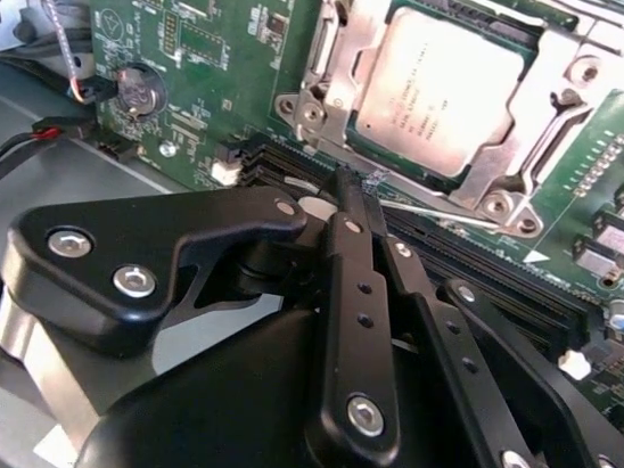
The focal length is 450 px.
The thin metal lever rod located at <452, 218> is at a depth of 158mm.
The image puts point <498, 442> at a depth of 68mm.
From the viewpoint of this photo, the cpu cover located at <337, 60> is 141mm away.
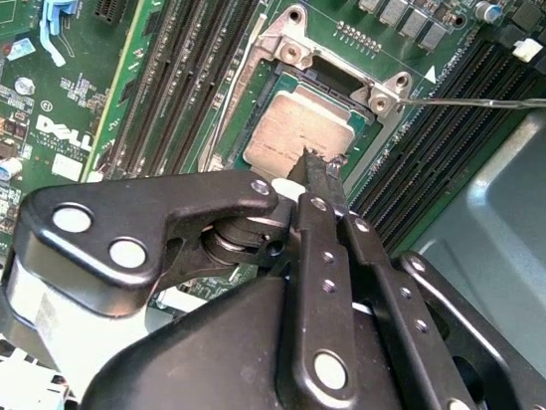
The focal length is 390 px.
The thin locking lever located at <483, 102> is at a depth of 132mm.
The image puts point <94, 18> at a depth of 163mm.
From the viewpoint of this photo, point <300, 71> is 171mm away.
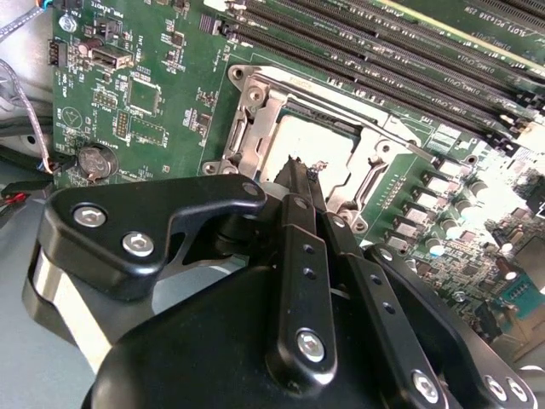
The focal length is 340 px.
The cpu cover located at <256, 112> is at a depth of 167mm.
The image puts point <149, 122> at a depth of 187mm.
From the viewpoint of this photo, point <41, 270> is 74mm away.
